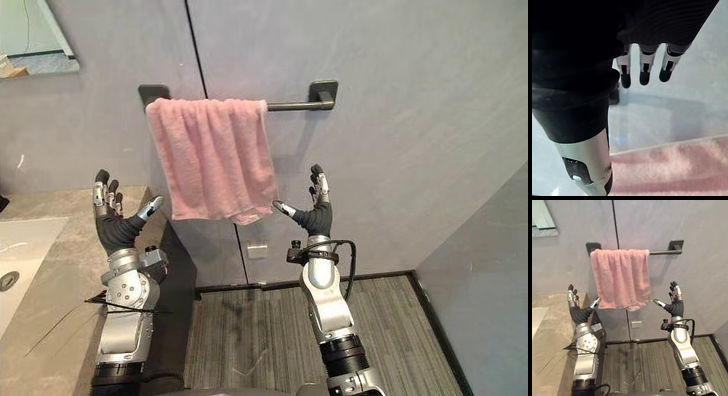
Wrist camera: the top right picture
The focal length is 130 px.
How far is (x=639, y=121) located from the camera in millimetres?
324

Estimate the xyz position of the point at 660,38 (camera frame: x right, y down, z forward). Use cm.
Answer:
(1.9, -3.7, 8.0)

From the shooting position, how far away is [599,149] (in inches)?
3.22

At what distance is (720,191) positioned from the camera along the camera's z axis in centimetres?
19.7

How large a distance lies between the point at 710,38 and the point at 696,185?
1.076ft

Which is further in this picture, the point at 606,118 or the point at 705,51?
the point at 705,51

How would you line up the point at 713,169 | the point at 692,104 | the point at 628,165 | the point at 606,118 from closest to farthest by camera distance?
the point at 606,118 < the point at 713,169 < the point at 628,165 < the point at 692,104

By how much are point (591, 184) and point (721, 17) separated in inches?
16.91

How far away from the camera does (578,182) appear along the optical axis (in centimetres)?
8.9

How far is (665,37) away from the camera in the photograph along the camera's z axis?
81 millimetres

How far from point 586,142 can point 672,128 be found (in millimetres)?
260

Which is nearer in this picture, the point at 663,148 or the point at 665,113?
the point at 663,148

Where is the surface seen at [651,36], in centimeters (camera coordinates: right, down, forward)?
(1.3, -3.7, 7.8)

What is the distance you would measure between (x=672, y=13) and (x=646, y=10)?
1.4 cm

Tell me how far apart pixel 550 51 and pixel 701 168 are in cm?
26.2

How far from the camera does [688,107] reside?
0.968ft

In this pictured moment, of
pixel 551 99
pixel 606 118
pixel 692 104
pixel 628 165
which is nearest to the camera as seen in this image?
pixel 551 99

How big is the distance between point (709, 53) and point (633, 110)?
0.24 m

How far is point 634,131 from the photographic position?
1.060 ft

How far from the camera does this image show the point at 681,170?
21.6 centimetres

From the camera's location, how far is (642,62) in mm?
141

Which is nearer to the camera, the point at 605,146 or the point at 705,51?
the point at 605,146

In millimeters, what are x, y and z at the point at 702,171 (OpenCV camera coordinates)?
(126, 129, 208)
